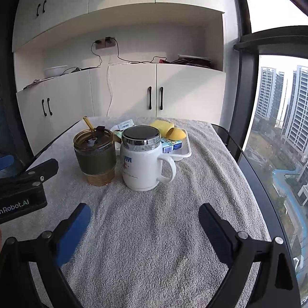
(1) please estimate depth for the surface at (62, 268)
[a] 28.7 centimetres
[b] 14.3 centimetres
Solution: [b]
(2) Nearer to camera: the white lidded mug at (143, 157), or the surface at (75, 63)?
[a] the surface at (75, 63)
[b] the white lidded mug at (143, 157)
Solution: [b]
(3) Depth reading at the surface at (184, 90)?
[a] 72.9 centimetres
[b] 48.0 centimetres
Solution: [a]
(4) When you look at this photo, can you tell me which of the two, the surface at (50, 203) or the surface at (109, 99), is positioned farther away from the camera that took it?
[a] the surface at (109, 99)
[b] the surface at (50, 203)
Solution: [a]
